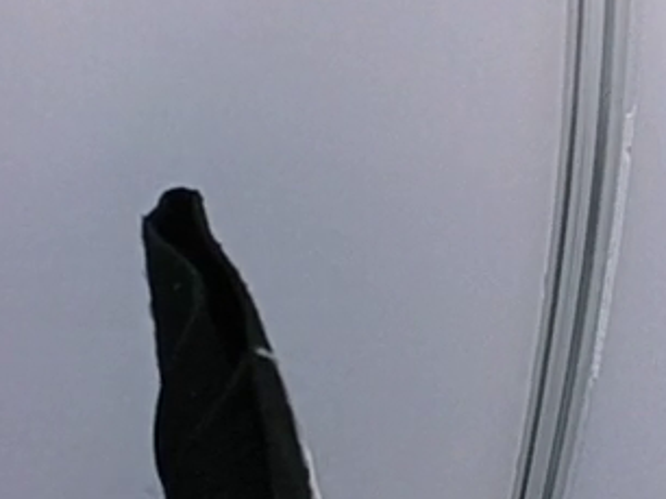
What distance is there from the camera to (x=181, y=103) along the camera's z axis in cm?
43.7

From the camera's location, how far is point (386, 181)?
18.90 inches

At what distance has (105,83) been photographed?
0.423 metres

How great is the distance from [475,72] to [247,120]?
152mm

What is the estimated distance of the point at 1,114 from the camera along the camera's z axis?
0.411 m

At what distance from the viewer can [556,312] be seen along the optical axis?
0.522 m

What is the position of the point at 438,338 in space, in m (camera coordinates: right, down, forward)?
(0.073, 0.061, 0.514)

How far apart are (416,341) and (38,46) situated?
12.25 inches

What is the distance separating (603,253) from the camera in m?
0.496

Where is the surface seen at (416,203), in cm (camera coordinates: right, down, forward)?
(5.5, -3.0, 48.8)

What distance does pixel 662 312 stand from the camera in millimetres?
440

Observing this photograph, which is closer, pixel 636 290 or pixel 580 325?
pixel 636 290

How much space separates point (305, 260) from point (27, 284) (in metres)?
0.177

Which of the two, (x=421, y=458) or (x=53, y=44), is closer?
(x=53, y=44)

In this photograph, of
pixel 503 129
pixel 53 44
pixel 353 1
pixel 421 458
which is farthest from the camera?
pixel 421 458

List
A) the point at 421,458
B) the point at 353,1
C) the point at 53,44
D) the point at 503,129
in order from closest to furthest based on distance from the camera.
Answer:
the point at 53,44
the point at 353,1
the point at 503,129
the point at 421,458

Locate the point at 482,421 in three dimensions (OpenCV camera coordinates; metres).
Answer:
(0.112, 0.126, 0.540)

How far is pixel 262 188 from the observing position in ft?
1.512

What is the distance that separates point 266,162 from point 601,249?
0.770 ft

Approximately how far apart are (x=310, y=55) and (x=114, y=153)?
5.20 inches

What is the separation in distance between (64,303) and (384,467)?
0.254 metres

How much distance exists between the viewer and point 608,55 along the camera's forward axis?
1.549 feet

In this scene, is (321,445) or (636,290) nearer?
(636,290)
